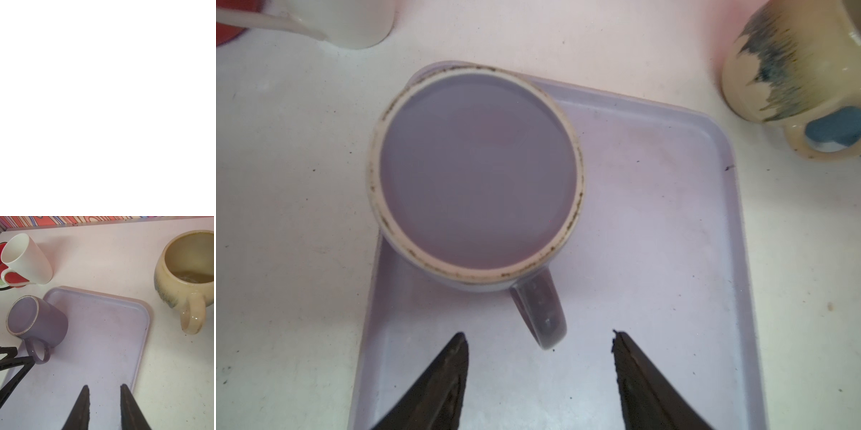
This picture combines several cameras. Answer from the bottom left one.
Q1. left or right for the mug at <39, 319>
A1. Left.

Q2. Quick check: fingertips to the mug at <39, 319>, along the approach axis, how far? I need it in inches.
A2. 6 inches.

